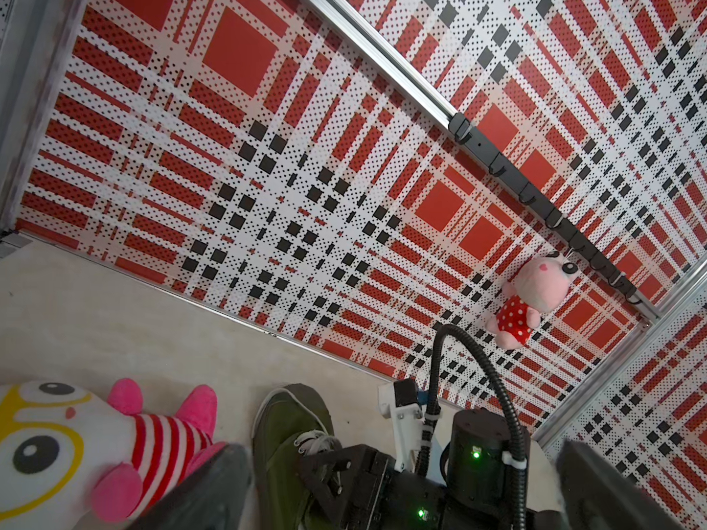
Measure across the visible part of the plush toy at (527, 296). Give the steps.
Physical size ≈ 8.7 cm
Edges: (511, 282), (545, 312)
Apparent size = √((545 - 511)² + (312 - 282)²) = 45 px
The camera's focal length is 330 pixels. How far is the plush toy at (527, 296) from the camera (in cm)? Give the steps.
Distance = focal length · physical size / apparent size = 330 · 8.7 / 45 = 63.8 cm
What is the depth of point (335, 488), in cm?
32.9
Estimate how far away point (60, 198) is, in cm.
44.4
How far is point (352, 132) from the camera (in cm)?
50.3
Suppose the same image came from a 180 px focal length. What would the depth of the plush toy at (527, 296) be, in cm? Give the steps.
Distance = focal length · physical size / apparent size = 180 · 8.7 / 45 = 34.8 cm
